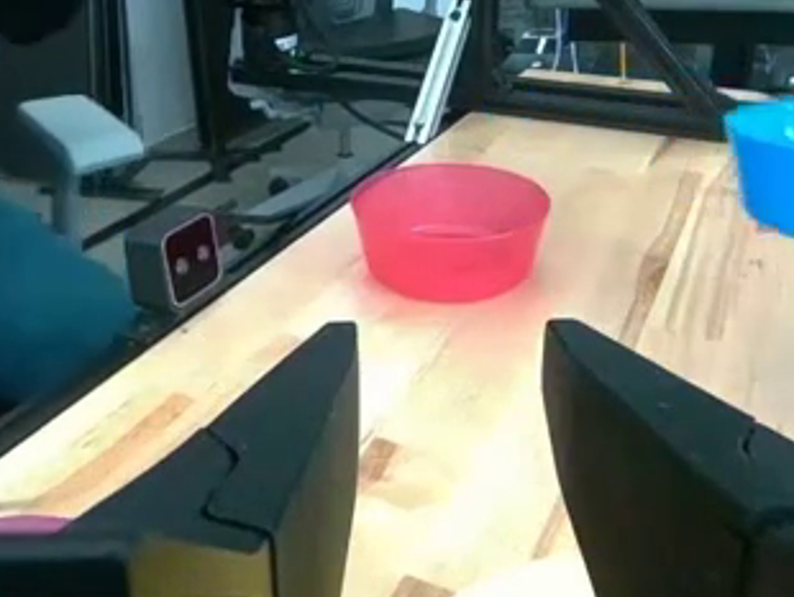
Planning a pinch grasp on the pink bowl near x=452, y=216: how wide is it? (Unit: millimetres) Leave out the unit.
103

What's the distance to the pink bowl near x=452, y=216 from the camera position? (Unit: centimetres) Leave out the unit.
55.0

